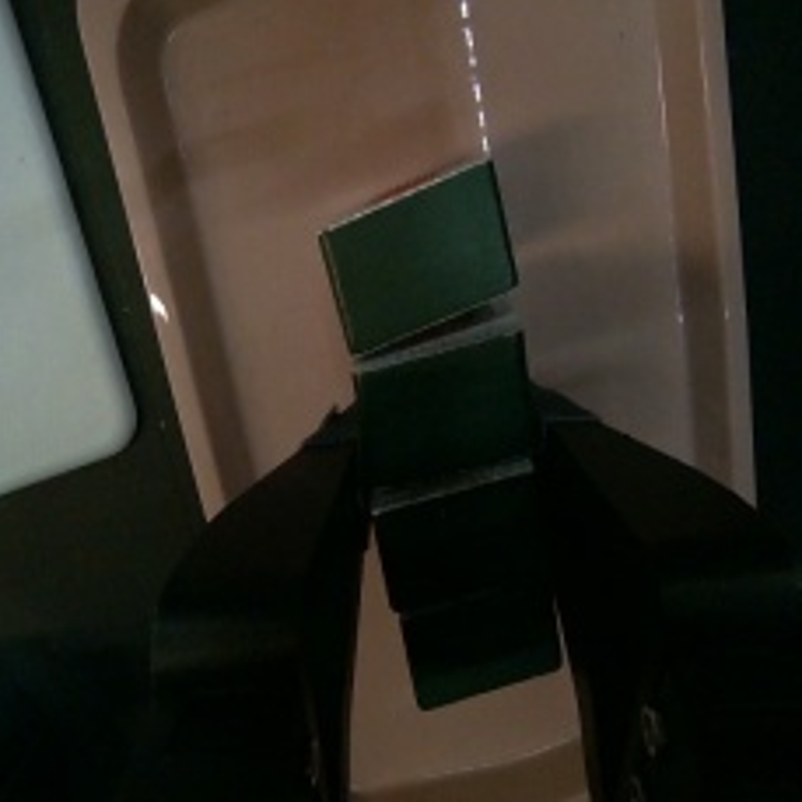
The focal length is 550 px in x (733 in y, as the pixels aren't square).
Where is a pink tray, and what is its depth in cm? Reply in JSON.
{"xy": [625, 187], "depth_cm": 14.6}
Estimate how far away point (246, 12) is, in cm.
13.2
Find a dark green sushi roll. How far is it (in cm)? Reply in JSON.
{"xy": [425, 264], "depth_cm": 10.4}
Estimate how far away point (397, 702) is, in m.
0.17
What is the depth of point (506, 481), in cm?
10.3
